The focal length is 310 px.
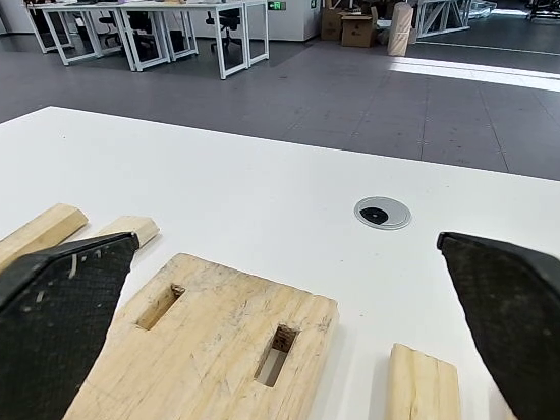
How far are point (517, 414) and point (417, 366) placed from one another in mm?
127

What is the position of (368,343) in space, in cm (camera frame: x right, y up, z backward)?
(6.1, -9.2, -20.8)

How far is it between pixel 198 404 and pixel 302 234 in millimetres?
177

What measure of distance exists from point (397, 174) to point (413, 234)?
11.4cm

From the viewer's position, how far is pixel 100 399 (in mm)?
163

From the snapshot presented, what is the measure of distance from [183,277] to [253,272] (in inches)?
2.37

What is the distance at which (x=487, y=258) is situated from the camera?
0.071 metres

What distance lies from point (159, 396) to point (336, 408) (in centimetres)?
9.9

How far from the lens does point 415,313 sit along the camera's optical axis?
226mm

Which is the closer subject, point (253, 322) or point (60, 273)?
point (60, 273)

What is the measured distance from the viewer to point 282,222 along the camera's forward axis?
320 millimetres

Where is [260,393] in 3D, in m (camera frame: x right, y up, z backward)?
(-0.010, -0.097, -0.161)

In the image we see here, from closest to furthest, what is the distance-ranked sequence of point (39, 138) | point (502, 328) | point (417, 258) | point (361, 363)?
point (502, 328) < point (361, 363) < point (417, 258) < point (39, 138)

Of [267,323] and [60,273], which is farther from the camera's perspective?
[267,323]

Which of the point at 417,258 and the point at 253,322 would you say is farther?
the point at 417,258

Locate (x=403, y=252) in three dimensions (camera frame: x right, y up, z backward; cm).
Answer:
(11.3, -3.9, -27.7)

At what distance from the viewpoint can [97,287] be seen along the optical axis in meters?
0.078

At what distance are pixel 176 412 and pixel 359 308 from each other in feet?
0.457

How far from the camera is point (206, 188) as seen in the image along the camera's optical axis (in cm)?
37.7

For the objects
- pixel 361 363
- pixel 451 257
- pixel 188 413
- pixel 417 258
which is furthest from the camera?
pixel 417 258

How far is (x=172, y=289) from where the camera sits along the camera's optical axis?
0.226 meters

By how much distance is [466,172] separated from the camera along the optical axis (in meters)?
0.382

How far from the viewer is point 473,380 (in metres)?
0.184
